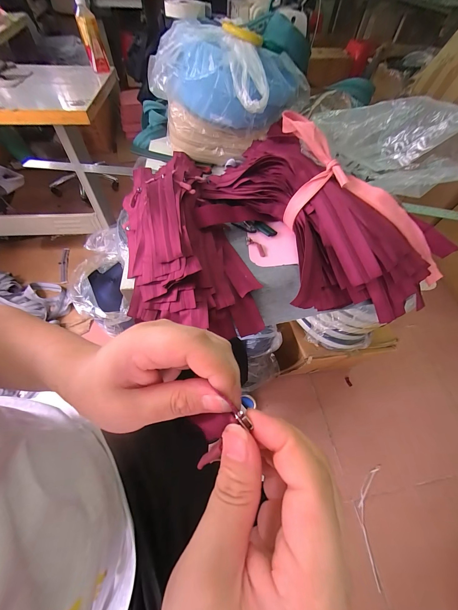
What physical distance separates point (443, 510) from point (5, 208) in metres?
2.010

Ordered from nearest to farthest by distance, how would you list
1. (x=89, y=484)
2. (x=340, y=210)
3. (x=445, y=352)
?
(x=89, y=484)
(x=340, y=210)
(x=445, y=352)

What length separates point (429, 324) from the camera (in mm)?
1158

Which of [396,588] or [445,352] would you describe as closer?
[396,588]

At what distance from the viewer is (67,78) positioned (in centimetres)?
85.3

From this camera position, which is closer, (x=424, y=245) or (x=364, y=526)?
(x=424, y=245)

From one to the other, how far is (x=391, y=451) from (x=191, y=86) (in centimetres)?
124.2

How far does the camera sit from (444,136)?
12.97 inches

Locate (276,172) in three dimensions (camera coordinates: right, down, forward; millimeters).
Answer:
(82, -226, 400)

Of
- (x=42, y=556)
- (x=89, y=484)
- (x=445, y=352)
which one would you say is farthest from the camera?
(x=445, y=352)

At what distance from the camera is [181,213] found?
37.5 cm

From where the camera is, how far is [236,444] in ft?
0.400

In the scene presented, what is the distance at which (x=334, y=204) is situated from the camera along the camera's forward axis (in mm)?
346

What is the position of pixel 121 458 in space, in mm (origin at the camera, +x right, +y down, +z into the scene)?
(-176, 252, 384)

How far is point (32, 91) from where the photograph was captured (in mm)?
765

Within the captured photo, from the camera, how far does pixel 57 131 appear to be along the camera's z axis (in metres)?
0.735

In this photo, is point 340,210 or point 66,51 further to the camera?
point 66,51

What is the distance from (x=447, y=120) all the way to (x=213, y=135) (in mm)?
382

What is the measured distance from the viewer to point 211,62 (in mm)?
384

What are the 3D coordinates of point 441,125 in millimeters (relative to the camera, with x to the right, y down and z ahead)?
(304, -256, 335)

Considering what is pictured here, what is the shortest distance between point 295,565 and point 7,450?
0.942 ft

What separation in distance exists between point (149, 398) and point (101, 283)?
96.5 centimetres

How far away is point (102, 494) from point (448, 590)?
3.411 feet
